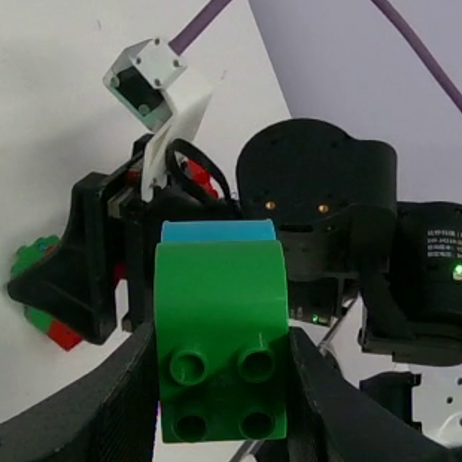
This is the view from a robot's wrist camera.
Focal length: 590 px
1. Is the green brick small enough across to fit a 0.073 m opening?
Yes
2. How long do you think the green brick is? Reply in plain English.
At full length, the green brick measures close to 0.057 m.
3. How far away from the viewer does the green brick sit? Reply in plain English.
From the viewpoint of this photo, the green brick is 0.133 m away.
